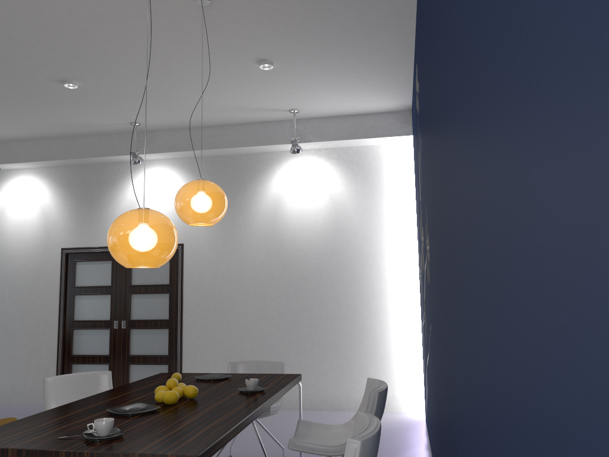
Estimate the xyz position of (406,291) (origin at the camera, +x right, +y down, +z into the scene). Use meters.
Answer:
(1.21, 0.75, 6.26)

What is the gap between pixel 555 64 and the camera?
0.62 meters

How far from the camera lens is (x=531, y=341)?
31.3 inches

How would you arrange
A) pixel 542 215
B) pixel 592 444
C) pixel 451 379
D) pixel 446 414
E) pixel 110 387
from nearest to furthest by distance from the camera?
1. pixel 592 444
2. pixel 542 215
3. pixel 451 379
4. pixel 446 414
5. pixel 110 387

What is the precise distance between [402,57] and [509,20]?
4.17 meters

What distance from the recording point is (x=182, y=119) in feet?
20.9

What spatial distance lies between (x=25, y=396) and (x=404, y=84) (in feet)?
20.4

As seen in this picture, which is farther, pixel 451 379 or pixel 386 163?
pixel 386 163

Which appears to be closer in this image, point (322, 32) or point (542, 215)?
point (542, 215)

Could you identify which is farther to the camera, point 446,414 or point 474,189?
point 446,414

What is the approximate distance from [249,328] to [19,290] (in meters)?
3.29

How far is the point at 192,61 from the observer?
481 centimetres

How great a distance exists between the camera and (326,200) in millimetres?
6571

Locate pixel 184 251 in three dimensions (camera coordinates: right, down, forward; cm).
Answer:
(-155, 30, 683)

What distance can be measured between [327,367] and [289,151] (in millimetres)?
2723

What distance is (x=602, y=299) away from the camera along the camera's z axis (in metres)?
0.51

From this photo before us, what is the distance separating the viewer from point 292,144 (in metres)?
6.09

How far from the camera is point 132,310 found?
22.7 ft

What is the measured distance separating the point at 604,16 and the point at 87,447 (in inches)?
88.8

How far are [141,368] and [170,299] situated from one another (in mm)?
959

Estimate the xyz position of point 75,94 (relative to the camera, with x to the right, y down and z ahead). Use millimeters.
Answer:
(-2398, -1407, 5532)

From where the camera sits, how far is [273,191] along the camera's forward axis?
671 centimetres

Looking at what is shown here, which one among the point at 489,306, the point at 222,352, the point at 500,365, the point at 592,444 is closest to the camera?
the point at 592,444
